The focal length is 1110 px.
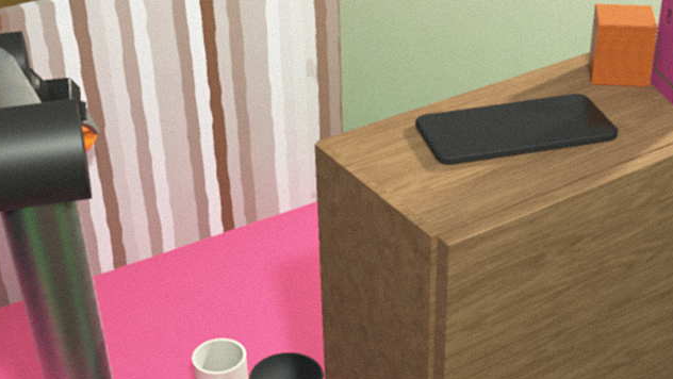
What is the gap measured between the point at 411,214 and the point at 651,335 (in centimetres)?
31.2

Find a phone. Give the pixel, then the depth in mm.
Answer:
[514, 129], 922 mm

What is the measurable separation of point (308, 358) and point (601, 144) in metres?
0.67

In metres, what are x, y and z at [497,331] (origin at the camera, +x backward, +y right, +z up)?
(-0.876, 0.128, -0.113)

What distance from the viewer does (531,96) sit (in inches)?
38.96

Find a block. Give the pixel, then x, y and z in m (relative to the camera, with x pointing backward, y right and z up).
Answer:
(622, 45), at (-0.981, 0.254, 0.128)

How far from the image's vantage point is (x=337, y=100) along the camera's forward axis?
1.79 meters

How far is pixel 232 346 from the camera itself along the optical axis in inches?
56.99

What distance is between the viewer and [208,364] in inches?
57.46

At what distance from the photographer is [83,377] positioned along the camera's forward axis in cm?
87.2

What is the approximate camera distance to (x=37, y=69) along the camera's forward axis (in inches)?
59.24

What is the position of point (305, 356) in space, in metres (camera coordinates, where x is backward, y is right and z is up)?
(-1.478, -0.042, -0.223)

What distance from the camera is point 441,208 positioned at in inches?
33.01

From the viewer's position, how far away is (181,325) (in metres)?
1.60
